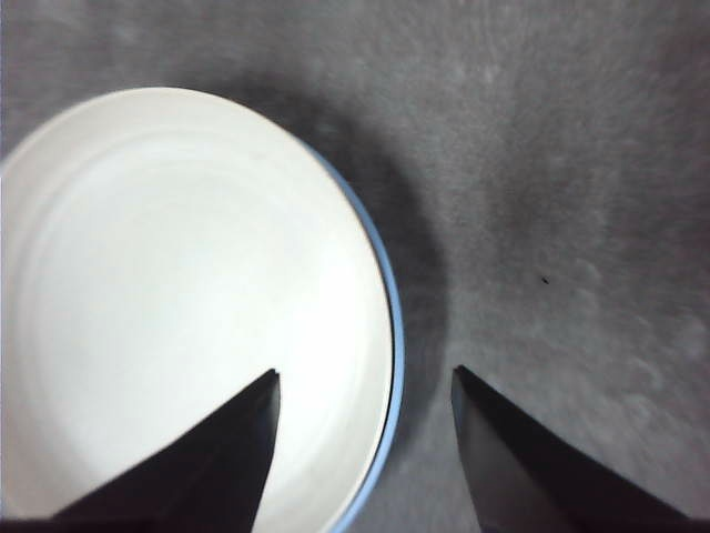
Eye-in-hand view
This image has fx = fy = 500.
What depth does the camera see point (545, 233) at?
about 18.6cm

Guess how far point (185, 83) is from the lens.
about 24.8cm

Work out how far the white plate at (178, 311) is from the camera's viewpoint.
about 23.4cm

Who's closer to the camera, point (589, 156) or point (216, 26)?
point (589, 156)

Estimate the true distance between the white plate at (178, 311) and point (382, 220).
about 10.5cm

point (490, 304) further from lens than point (189, 322)
True or false?
false

Depth estimate for point (382, 220), please.
about 20.9cm

Please give distance of point (189, 322) from point (185, 83).
about 11.7cm

